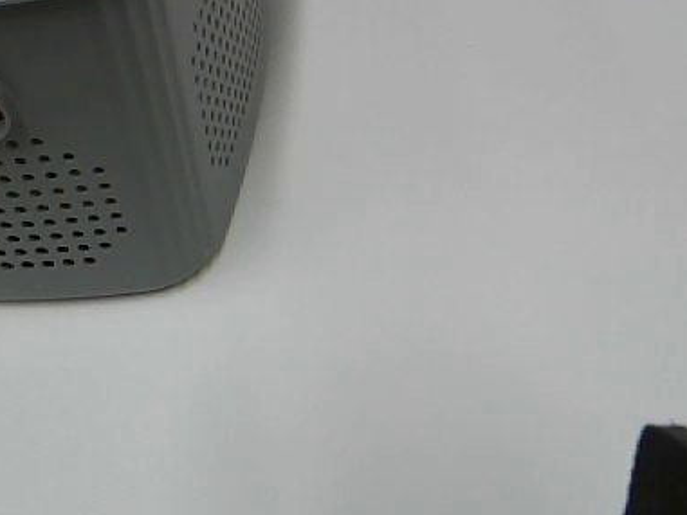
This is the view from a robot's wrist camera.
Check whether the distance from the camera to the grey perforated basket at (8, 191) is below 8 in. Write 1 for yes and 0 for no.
0
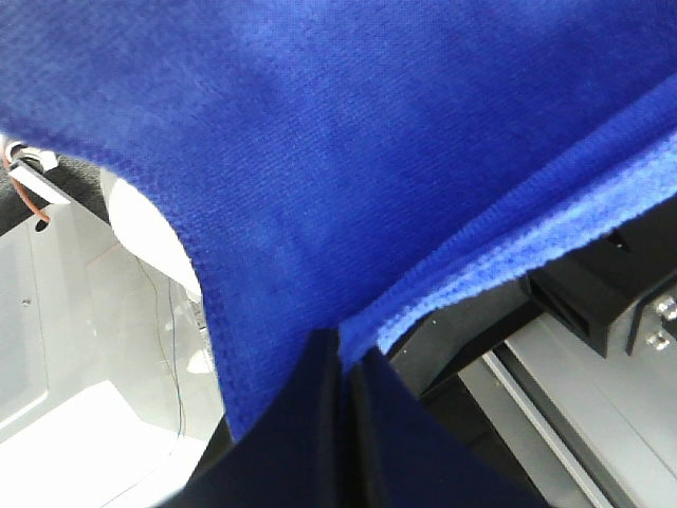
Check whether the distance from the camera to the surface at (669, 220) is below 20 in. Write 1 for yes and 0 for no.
1
